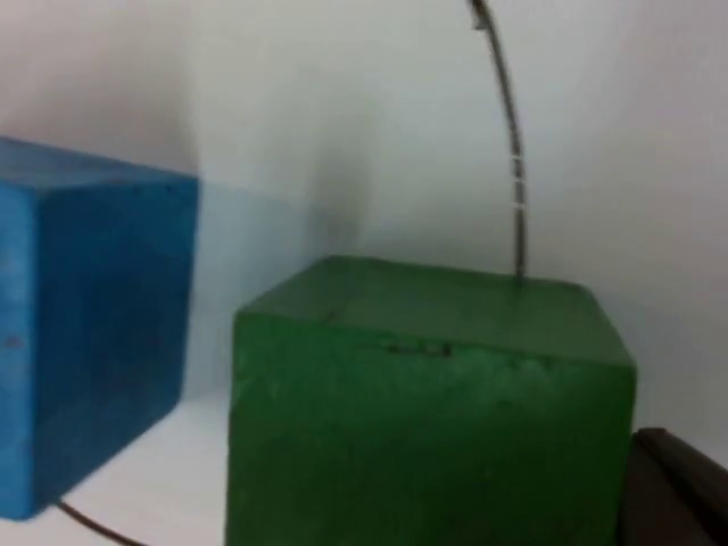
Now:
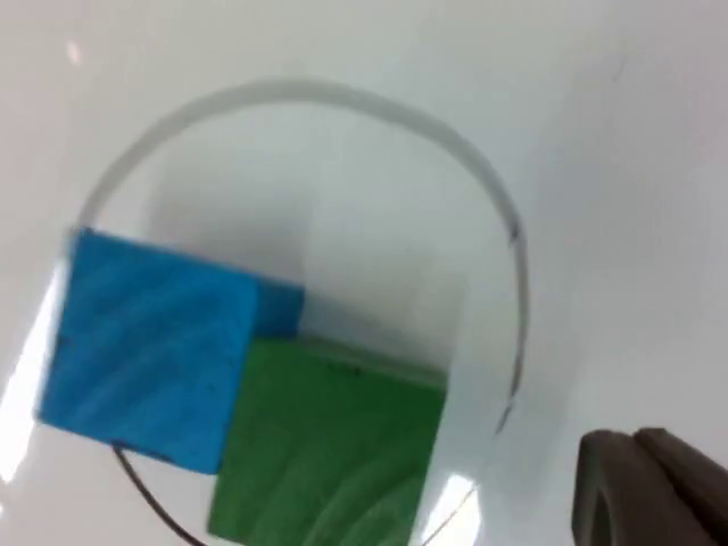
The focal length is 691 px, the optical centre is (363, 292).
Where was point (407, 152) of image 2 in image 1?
out of view
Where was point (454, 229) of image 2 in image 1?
[370, 57]
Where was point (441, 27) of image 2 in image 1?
out of view
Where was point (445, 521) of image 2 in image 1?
hidden
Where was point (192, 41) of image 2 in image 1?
out of view
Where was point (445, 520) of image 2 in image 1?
hidden
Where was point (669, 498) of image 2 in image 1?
on the gripper
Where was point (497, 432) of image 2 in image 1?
hidden
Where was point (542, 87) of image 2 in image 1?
out of view
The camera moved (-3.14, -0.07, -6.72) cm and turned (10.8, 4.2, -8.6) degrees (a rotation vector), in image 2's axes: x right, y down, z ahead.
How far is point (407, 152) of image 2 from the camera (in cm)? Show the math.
In image 1: out of view, so can't triangulate
Depth ≈ 21.1 cm
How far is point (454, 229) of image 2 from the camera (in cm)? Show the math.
In image 1: (370, 57)
Lens distortion: small
Corrected for the turn = (370, 57) rotated by (-10.8, -4.2, 8.6) degrees = (344, 194)
Disparity in x = 344 − 454 = -110 px
Pixels from centre = 344 − 363 = -19 px
Depth = (focal length × move right − pixels from centre × move ahead) / disparity = (691 × (-3.14) − (-19) × (-6.72)) / (-110) = (-2169.74 − 127.68) / (-110) = -2297.42 / (-110) = 20.9 cm
